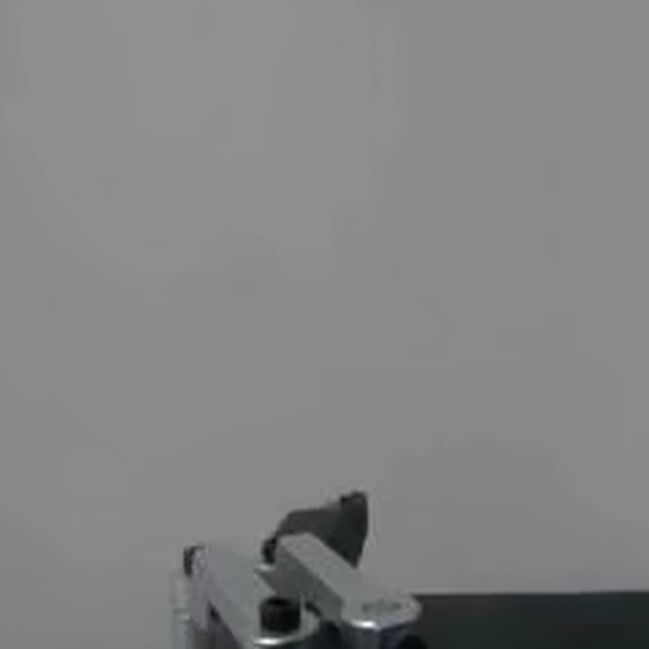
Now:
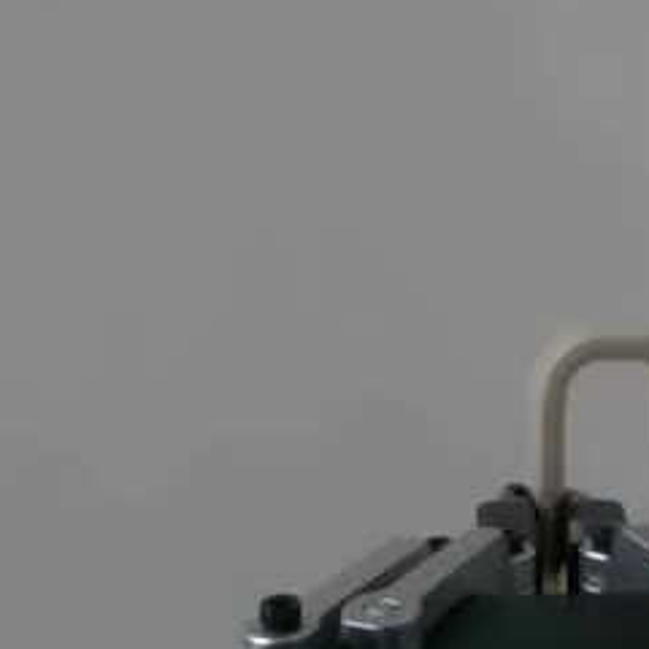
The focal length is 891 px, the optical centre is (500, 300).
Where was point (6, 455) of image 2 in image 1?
[200, 300]
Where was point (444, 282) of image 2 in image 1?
[607, 307]
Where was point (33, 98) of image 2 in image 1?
[335, 24]
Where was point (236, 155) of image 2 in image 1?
[479, 134]
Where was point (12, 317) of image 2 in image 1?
[248, 193]
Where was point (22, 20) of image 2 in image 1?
out of view
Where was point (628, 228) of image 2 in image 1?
out of view
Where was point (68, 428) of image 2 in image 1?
[257, 299]
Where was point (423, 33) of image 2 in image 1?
out of view
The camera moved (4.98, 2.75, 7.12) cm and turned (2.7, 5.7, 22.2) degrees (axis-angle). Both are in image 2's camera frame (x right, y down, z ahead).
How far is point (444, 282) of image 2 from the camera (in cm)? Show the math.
Match in image 1: (607, 307)
Lens distortion: small
Corrected for the turn = (607, 307) rotated by (-2.7, -5.7, -22.2) degrees = (523, 324)
Disparity in x = 523 - 444 = 79 px
Pixels from centre = 523 - 500 = 23 px
Depth = (focal length · move right - pixels from centre · move ahead) / disparity = (891 · 4.98 - 23 · 7.12) / 79 = (4437.18 - 163.76) / 79 = 4273.42 / 79 = 54.1 cm
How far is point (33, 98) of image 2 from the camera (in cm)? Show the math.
Match in image 1: (335, 24)
Lens distortion: small
Corrected for the turn = (335, 24) rotated by (-2.7, -5.7, -22.2) degrees = (159, 162)
Disparity in x = 159 - 33 = 126 px
Pixels from centre = 159 - 500 = -341 px
Depth = (focal length · move right - pixels from centre · move ahead) / disparity = (891 · 4.98 - (-341) · 7.12) / 126 = (4437.18 - (-2427.92)) / 126 = 6865.1 / 126 = 54.5 cm
